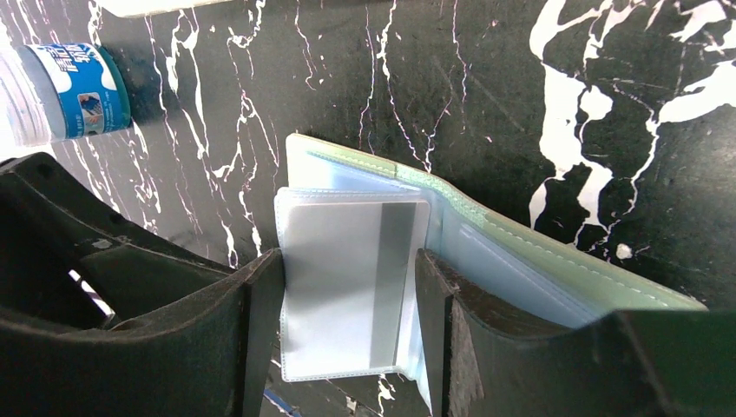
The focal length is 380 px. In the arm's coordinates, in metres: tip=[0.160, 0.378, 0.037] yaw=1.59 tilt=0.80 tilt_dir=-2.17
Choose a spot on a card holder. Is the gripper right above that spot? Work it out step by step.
Card holder: at (555, 261)
Where the gripper would land: (348, 256)
Gap right in the picture ≈ 0.071 m
Gap up in the picture ≈ 0.025 m
Picture right, in the arm's axes = (cos(yaw), sin(yaw)) = (cos(1.59), sin(1.59)) = (-0.019, 1.000)
Picture up, in the arm's axes = (-sin(yaw), cos(yaw)) = (-1.000, -0.019)
Move = gap right * picture right + gap up * picture up = 0.071 * (-0.019, 1.000) + 0.025 * (-1.000, -0.019) = (-0.026, 0.071) m
Goal = tip + move = (0.160, 0.378) + (-0.026, 0.071) = (0.134, 0.449) m
Distance to move = sqrt((-0.026)^2 + 0.071^2) = 0.076 m
Lined up (within 0.02 m)? 0.076 >= 0.02, so no
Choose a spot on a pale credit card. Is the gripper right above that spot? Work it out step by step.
Pale credit card: at (338, 278)
Where the gripper would land: (348, 256)
Gap right in the picture ≈ 0.001 m
Gap up in the picture ≈ -0.005 m
Picture right, in the arm's axes = (cos(yaw), sin(yaw)) = (cos(1.59), sin(1.59)) = (-0.019, 1.000)
Picture up, in the arm's axes = (-sin(yaw), cos(yaw)) = (-1.000, -0.019)
Move = gap right * picture right + gap up * picture up = 0.001 * (-0.019, 1.000) + (-0.005) * (-1.000, -0.019) = (0.005, 0.001) m
Goal = tip + move = (0.160, 0.378) + (0.005, 0.001) = (0.165, 0.379) m
Distance to move = sqrt(0.005^2 + 0.001^2) = 0.005 m
Lined up (within 0.02 m)? 0.005 < 0.02, so yes
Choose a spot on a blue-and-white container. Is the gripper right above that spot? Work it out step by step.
Blue-and-white container: at (74, 87)
Where the gripper would land: (348, 256)
Gap right in the picture ≈ -0.231 m
Gap up in the picture ≈ 0.048 m
Picture right, in the arm's axes = (cos(yaw), sin(yaw)) = (cos(1.59), sin(1.59)) = (-0.019, 1.000)
Picture up, in the arm's axes = (-sin(yaw), cos(yaw)) = (-1.000, -0.019)
Move = gap right * picture right + gap up * picture up = -0.231 * (-0.019, 1.000) + 0.048 * (-1.000, -0.019) = (-0.044, -0.232) m
Goal = tip + move = (0.160, 0.378) + (-0.044, -0.232) = (0.116, 0.146) m
Distance to move = sqrt((-0.044)^2 + (-0.232)^2) = 0.236 m
Lined up (within 0.02 m)? 0.236 >= 0.02, so no
